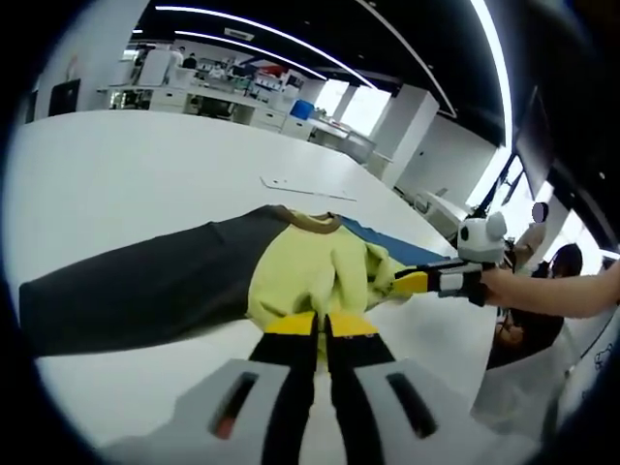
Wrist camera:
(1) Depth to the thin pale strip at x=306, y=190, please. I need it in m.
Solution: 0.50m
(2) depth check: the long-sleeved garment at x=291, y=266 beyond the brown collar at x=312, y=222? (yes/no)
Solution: no
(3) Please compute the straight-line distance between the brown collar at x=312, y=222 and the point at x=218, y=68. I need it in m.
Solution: 6.23m
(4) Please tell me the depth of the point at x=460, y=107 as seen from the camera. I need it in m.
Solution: 3.32m
